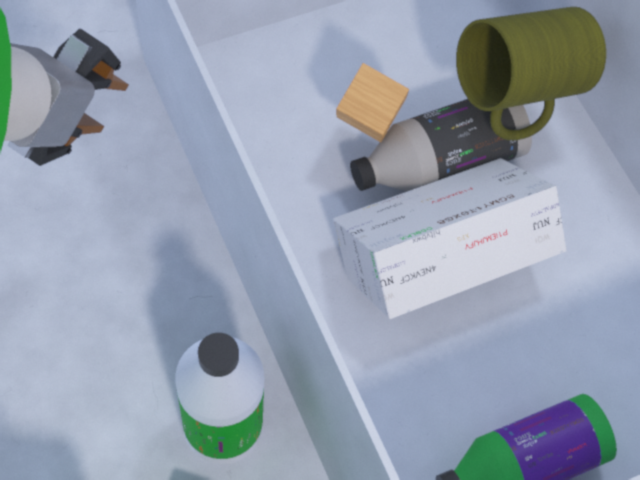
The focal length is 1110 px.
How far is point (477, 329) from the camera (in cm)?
101.5
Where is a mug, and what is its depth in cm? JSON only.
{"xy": [538, 62], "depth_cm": 96.4}
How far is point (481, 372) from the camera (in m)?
0.996
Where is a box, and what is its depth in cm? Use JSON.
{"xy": [450, 236], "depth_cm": 93.7}
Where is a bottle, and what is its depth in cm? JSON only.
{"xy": [439, 147], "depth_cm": 102.5}
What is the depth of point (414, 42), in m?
1.161
